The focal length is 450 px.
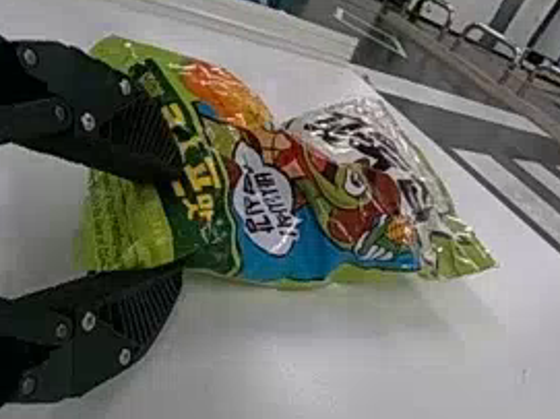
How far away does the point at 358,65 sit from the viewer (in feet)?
13.897

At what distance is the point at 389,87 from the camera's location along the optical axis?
13.273ft

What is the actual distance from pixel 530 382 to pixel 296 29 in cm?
52.5

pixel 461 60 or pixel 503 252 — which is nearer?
pixel 503 252

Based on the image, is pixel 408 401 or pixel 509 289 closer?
pixel 408 401

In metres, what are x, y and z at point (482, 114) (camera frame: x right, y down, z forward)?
(2.281, -1.074, 4.865)

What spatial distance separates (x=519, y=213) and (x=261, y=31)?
2.732 metres

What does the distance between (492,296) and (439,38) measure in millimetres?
8366

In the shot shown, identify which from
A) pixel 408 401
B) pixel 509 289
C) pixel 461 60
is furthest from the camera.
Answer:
pixel 461 60

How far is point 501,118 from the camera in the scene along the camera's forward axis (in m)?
5.203

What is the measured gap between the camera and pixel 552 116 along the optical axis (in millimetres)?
6402

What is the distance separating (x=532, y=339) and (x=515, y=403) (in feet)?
0.234

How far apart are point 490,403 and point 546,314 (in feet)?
0.441

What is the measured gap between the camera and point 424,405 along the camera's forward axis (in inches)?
8.46

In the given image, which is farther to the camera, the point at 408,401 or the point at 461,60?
the point at 461,60

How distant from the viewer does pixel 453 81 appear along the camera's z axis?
585.0 cm

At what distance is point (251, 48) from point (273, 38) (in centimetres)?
5.6

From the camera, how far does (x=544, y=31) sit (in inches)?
459.40

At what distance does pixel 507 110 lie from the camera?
5.905 m

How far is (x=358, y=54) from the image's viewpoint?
4649 millimetres

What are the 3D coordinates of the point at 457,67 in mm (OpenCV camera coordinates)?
(2779, -2235, 6801)

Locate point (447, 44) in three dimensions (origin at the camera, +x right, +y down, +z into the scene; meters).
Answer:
(2.911, -2.880, 7.583)

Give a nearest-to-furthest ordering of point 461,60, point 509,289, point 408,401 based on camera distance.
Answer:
point 408,401 → point 509,289 → point 461,60
